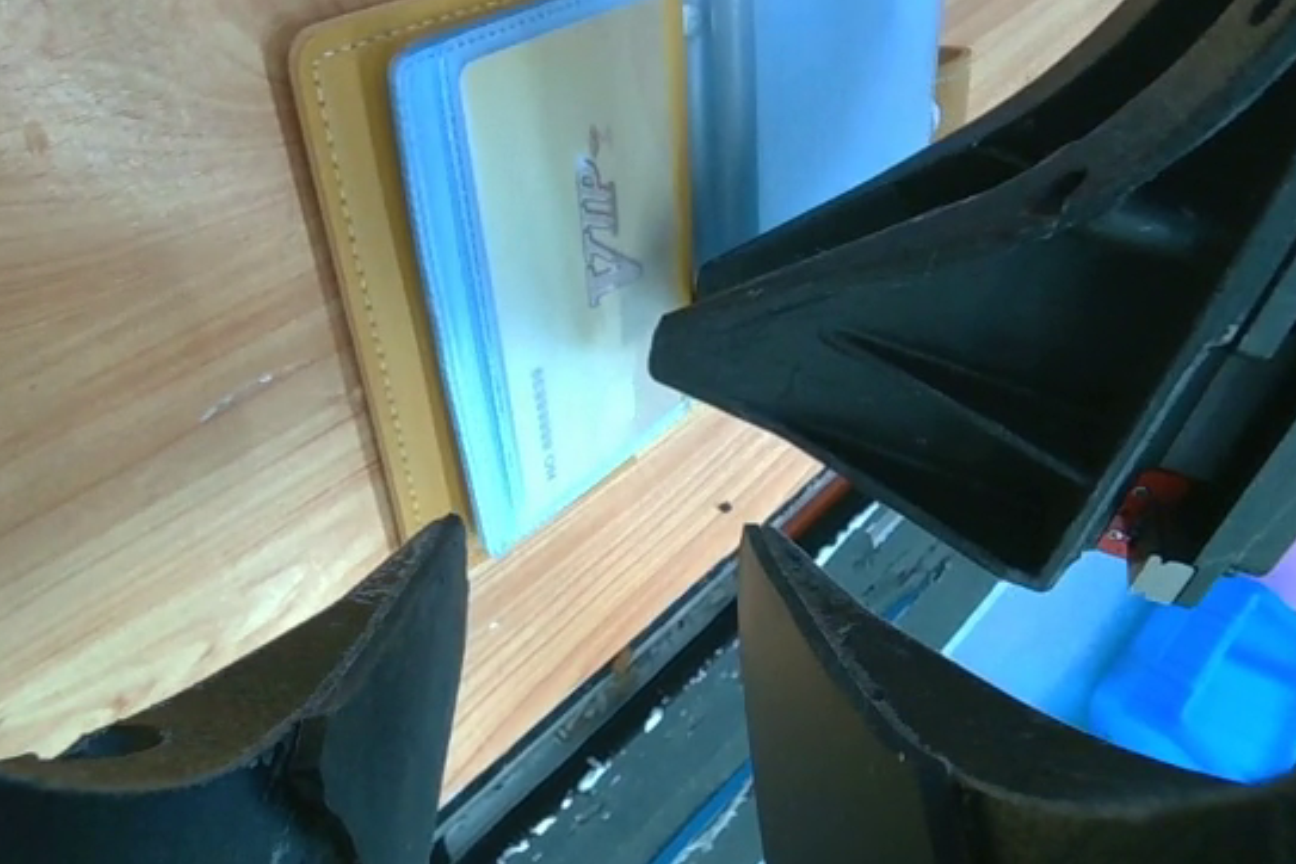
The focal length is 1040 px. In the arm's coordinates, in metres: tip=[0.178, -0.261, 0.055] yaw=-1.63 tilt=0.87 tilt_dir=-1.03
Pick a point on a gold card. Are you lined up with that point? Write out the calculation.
Gold card: pixel (574, 99)
Going straight down, the gripper lands at: (421, 440)
Gap right in the image ≈ 0.029 m
Gap up in the image ≈ 0.055 m
Image right, in the arm's axes = (cos(yaw), sin(yaw)) = (cos(-1.63), sin(-1.63)) = (-0.059, -0.998)
Image up, in the arm's axes = (-sin(yaw), cos(yaw)) = (0.998, -0.059)
Move = gap right × image right + gap up × image up = 0.029 × (-0.059, -0.998) + 0.055 × (0.998, -0.059) = (0.053, -0.032) m
New position = tip + move = (0.178, -0.261) + (0.053, -0.032) = (0.231, -0.293) m
Distance to move = √(0.053² + (-0.032)²) = 0.062 m
Lined up (within 0.02 m)? 0.062 ≥ 0.02, so no
